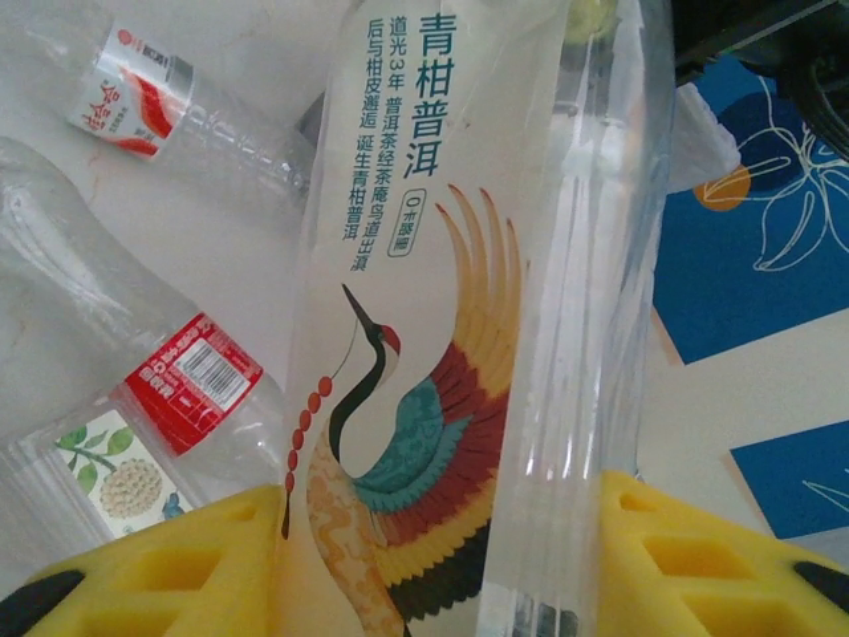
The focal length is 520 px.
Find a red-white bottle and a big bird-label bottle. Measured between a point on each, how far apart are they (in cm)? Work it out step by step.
Red-white bottle: pixel (134, 93), depth ≈ 29.6 cm
Big bird-label bottle: pixel (425, 305), depth ≈ 7.5 cm
Offset in the image plane ≈ 20.9 cm
Depth offset = 29.6 - 7.5 = 22.1 cm
Total distance = sqrt(offset in the image plane^2 + depth offset^2) = sqrt(20.9^2 + 22.1^2) = 30.4 cm
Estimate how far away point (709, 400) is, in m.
0.676
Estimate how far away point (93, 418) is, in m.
0.208
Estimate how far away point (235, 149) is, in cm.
34.9
